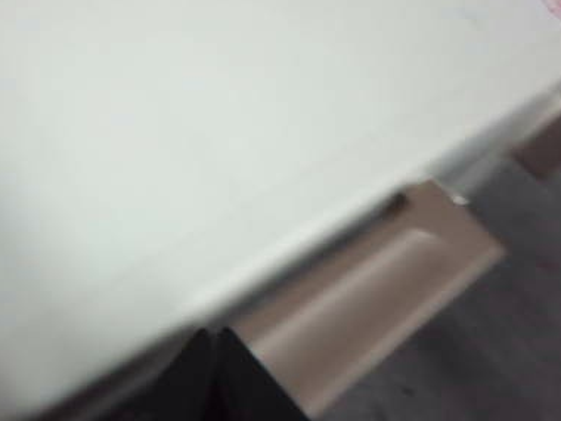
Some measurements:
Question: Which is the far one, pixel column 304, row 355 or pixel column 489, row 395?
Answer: Pixel column 489, row 395.

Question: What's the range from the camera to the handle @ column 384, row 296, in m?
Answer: 0.154 meters.

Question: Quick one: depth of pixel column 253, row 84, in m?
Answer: 0.159 meters.

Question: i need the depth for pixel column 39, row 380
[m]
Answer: 0.111 meters.

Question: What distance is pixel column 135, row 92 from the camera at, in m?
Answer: 0.146 meters.

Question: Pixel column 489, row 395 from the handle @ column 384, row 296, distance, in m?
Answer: 0.273 meters.

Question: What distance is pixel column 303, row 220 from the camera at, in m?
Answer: 0.144 meters.

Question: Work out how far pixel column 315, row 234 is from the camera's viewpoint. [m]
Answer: 0.145 meters.

